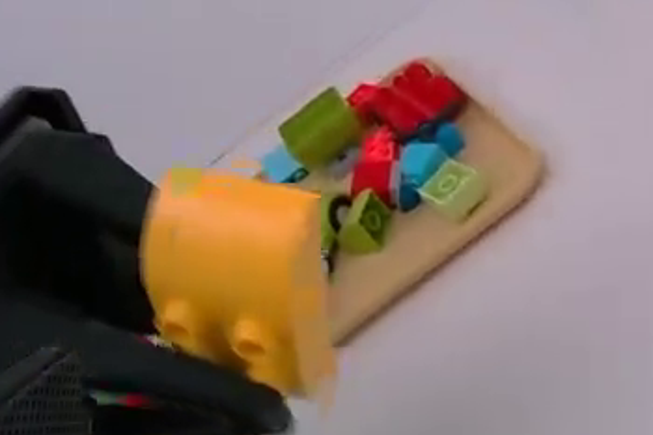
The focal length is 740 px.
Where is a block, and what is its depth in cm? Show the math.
Location: (458, 187)
Edges: (438, 208), (475, 168)
Apparent size = sqrt((475 - 438)**2 + (208 - 168)**2) = 54 px
Physical size ~ 3.5 cm
Depth = focal length * physical size / apparent size = 740 * 3.5 / 54 = 48.0 cm
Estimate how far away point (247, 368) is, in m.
0.151
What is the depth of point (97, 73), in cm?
71.6
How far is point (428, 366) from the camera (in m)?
0.408
